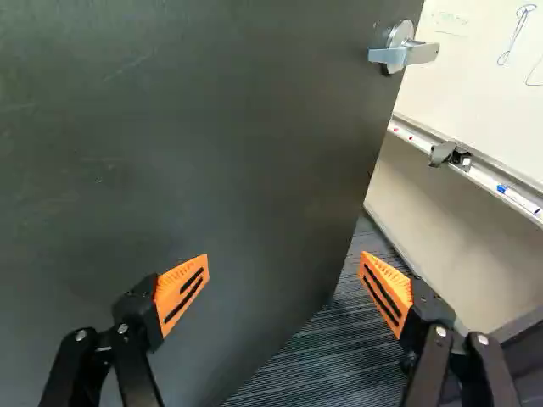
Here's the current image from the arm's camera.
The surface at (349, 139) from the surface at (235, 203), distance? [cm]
28.8
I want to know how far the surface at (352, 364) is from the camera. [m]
0.839
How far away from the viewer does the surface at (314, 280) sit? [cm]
75.8
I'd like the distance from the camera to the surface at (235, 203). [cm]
33.5
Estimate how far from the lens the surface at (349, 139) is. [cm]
44.0
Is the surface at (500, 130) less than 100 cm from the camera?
Yes.
